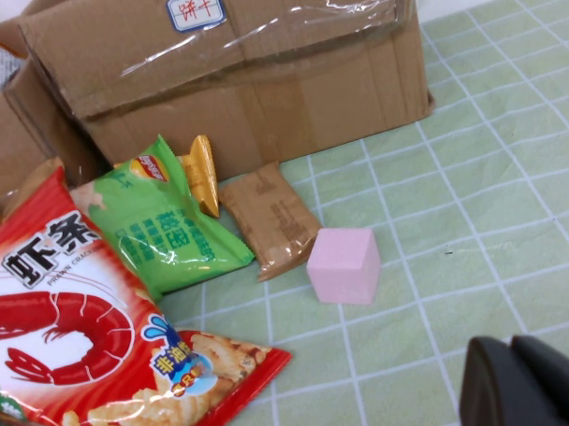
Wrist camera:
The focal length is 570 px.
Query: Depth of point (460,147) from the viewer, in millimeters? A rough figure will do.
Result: 463 millimeters
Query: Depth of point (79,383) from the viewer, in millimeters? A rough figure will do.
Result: 294 millimeters
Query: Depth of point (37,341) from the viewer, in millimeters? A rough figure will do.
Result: 303 millimeters
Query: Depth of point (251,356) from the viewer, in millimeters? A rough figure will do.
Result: 344 millimeters
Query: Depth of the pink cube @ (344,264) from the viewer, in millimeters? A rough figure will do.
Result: 356 millimeters
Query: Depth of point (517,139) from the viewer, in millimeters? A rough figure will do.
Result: 449 millimeters
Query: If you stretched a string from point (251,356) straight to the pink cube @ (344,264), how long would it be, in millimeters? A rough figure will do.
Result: 81 millimeters
